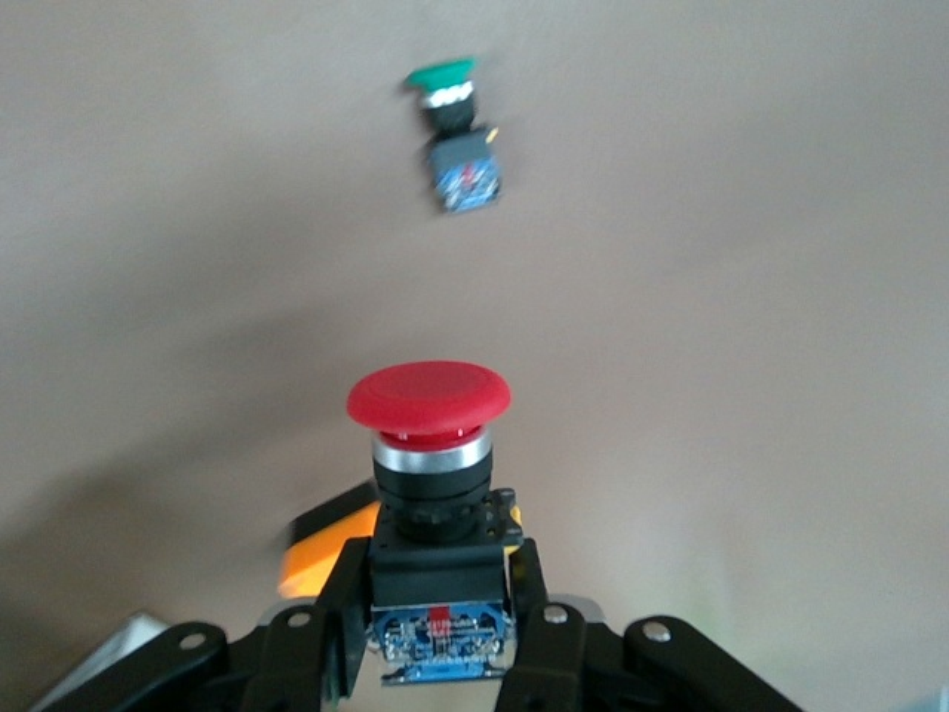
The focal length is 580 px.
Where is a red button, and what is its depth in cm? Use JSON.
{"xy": [426, 404], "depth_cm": 13.4}
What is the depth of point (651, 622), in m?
0.11
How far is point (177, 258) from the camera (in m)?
0.34
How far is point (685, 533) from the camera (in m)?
0.51
